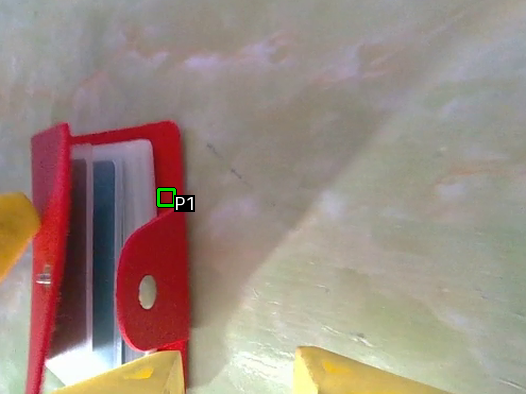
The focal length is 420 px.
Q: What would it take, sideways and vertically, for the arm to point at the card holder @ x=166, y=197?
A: 0.025 m to the left / 0.012 m up
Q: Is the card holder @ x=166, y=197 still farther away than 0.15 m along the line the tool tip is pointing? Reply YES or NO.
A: NO
